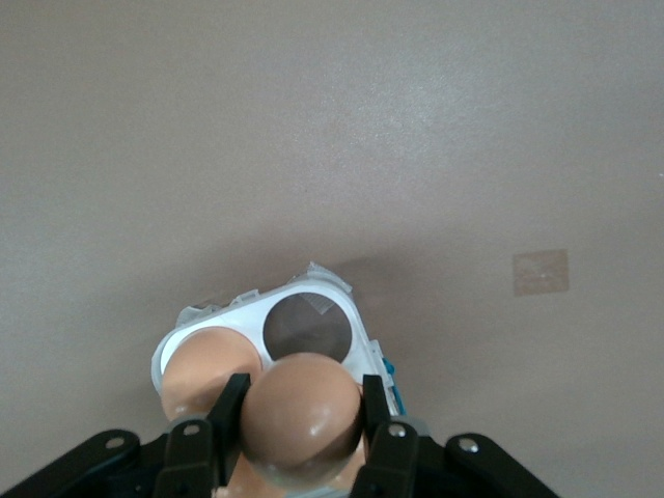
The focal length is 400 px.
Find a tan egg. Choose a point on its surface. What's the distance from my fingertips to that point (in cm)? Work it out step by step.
Where the fingertips would meet: pixel (308, 396), depth ~ 16.4 cm
Tan egg: pixel (215, 353), depth ~ 16.4 cm
Ahead = object depth - fingertip depth = 16.4 - 16.4 = 0.0 cm
Right of the fingertips ~ -3.8 cm
Down from the fingertips ~ -1.8 cm
Total distance = sqrt(ahead**2 + right**2 + down**2) = sqrt(0.0**2 + (-3.8)**2 + (-1.8)**2) = 4.2 cm
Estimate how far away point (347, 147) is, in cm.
20.8
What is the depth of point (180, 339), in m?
0.176
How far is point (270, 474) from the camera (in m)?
0.131
